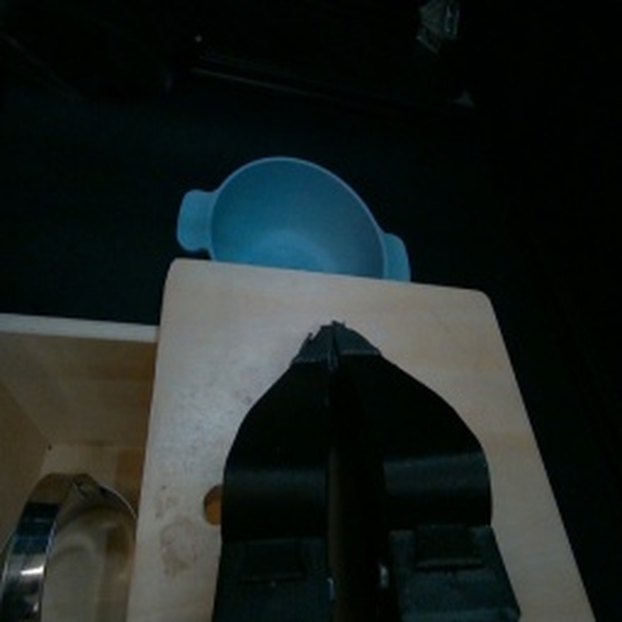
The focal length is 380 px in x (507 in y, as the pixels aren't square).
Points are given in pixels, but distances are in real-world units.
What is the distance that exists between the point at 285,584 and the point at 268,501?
0.011 m

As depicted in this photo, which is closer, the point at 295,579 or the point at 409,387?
the point at 295,579

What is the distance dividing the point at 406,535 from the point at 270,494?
1.02 inches

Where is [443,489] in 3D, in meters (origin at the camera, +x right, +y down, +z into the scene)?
(0.025, 0.025, 0.070)

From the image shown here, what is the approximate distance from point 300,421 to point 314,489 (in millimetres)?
16

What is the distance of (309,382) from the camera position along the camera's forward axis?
0.337 ft

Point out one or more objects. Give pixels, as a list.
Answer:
- box (219,389)

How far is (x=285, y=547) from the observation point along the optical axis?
0.070 meters

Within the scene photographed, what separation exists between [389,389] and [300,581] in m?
0.042

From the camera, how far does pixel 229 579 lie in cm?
6.6

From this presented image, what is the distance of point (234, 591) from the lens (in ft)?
0.213

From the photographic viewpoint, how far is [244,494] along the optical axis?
7.1 centimetres

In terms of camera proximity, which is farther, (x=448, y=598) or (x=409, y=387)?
(x=409, y=387)

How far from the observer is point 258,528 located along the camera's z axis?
2.78 inches

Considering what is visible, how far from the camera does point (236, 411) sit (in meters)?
0.120

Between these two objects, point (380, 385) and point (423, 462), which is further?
point (380, 385)

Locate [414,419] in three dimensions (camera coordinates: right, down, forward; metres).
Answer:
(0.023, 0.018, 0.083)

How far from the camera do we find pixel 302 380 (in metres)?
0.104
